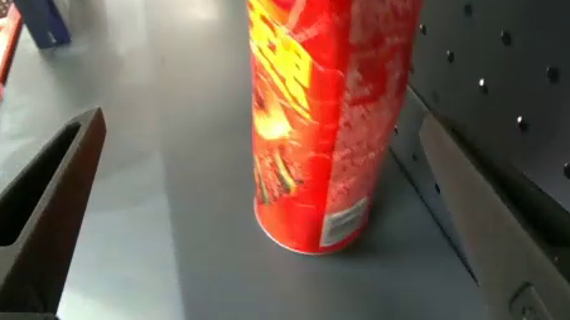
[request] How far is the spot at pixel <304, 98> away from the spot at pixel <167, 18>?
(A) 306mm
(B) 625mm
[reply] (A)
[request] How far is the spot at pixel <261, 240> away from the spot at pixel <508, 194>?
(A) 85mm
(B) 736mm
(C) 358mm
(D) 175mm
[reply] (D)
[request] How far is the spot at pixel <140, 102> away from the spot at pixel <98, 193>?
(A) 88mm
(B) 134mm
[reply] (A)
